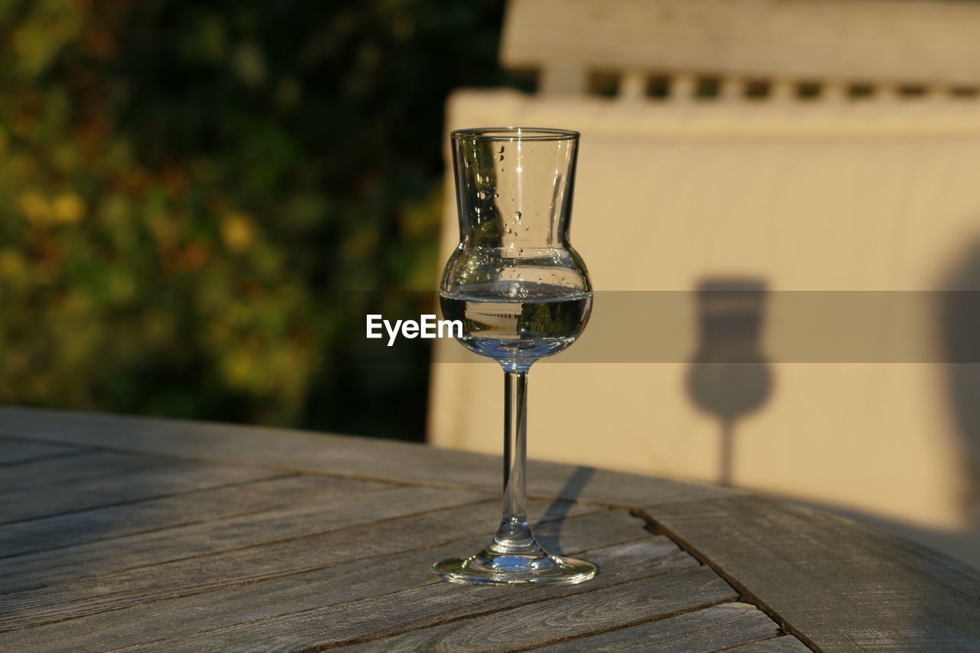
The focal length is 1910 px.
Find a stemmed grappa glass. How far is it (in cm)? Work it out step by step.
Location: (514, 311)
Edges: (514, 128), (514, 582)
Size in pixels = 582 − 128 = 454 px
True size ≈ 17.3 cm
Distance from the camera = focal length × true size / size in pixels = 1910 × 17.3 / 454 = 72.8 cm
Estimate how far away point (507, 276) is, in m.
0.72
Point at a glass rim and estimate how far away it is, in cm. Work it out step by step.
Location: (514, 133)
Edges: (451, 133), (580, 135)
Size in pixels = √((580 − 451)² + (135 − 133)²) = 129 px
True size ≈ 4.9 cm
Distance from the camera = focal length × true size / size in pixels = 1910 × 4.9 / 129 = 72.6 cm
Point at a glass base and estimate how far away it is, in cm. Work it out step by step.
Location: (514, 569)
Edges: (432, 569), (595, 571)
Size in pixels = √((595 − 432)² + (571 − 569)²) = 163 px
True size ≈ 6.3 cm
Distance from the camera = focal length × true size / size in pixels = 1910 × 6.3 / 163 = 73.8 cm
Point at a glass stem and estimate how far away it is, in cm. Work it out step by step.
Location: (514, 467)
Edges: (514, 551), (515, 370)
Size in pixels = √((515 − 514)² + (551 − 370)²) = 181 px
True size ≈ 7.1 cm
Distance from the camera = focal length × true size / size in pixels = 1910 × 7.1 / 181 = 74.9 cm
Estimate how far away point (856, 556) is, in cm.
76.9
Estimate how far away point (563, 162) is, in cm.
72.6
